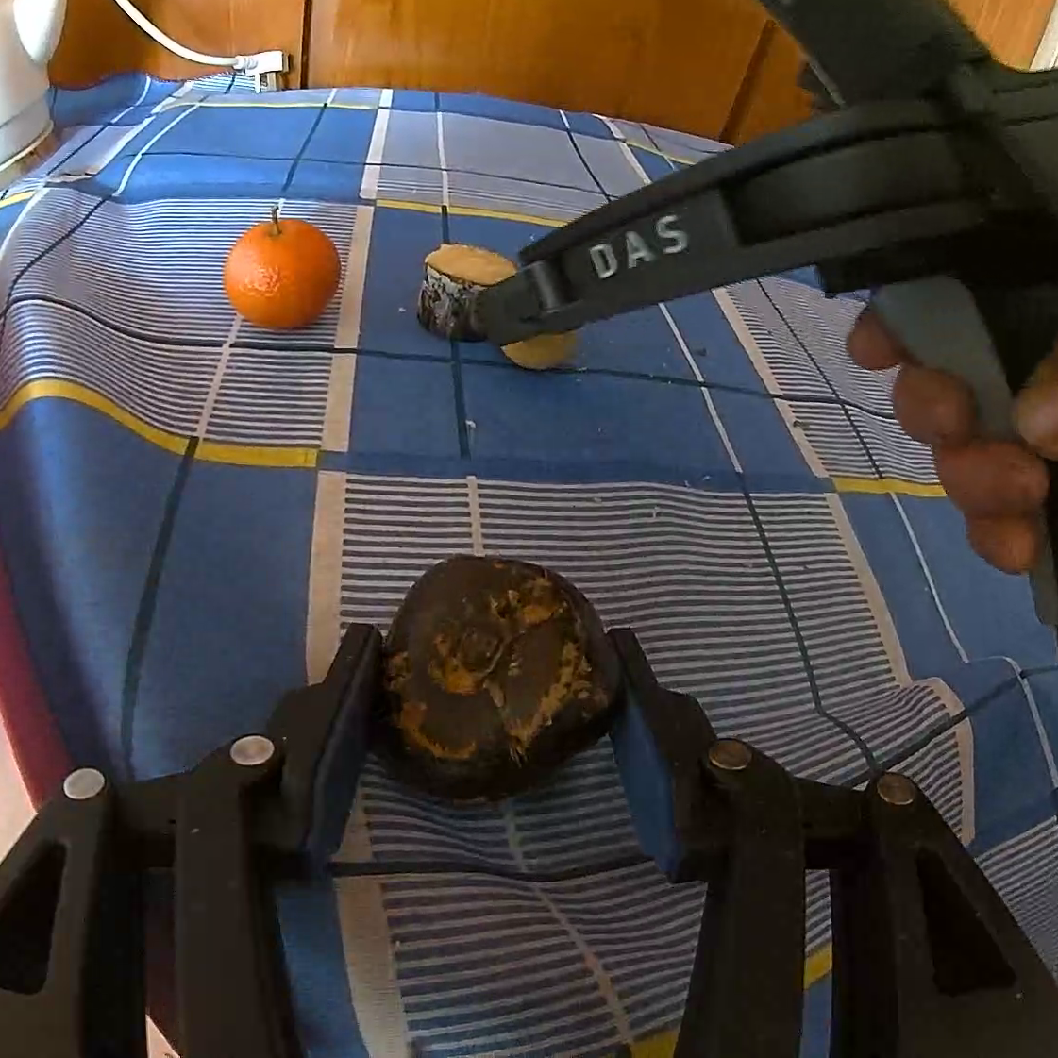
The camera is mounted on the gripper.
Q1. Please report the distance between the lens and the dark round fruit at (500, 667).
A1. ~9.6 cm.

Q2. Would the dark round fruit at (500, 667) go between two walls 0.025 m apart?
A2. No.

